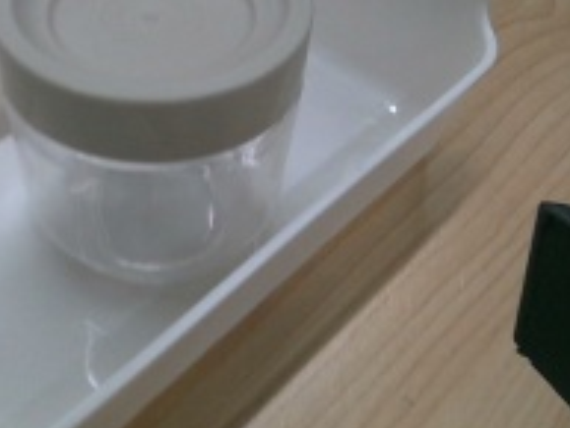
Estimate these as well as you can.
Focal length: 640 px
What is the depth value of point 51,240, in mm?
205 mm
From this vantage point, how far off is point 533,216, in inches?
9.8 in
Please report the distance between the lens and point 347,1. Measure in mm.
259 mm
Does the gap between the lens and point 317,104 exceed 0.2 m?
yes
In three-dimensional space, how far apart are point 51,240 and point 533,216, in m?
0.170 m
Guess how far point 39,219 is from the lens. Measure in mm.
204 mm
